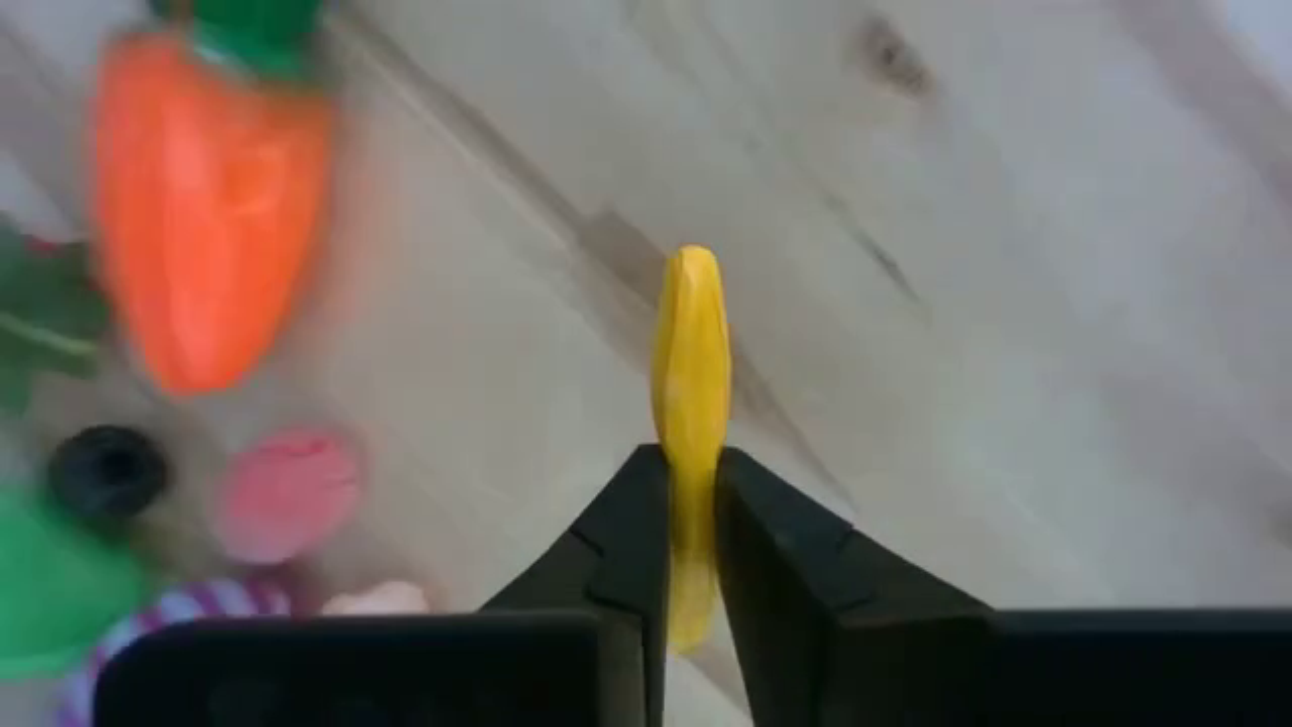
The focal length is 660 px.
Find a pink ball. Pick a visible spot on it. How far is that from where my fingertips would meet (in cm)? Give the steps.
Where the fingertips would meet: at (706, 477), depth ≈ 10.9 cm
Pink ball: at (289, 491), depth ≈ 14.4 cm
Ahead = object depth − fingertip depth = 14.4 − 10.9 = 3.5 cm
Right of the fingertips ≈ -8.8 cm
Down from the fingertips ≈ 0.9 cm
Distance = √(ahead² + right² + down²) = √(3.5² + (-8.8)² + 0.9²) = 9.5 cm
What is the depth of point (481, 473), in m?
0.16
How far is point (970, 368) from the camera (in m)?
0.15
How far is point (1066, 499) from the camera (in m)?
0.15
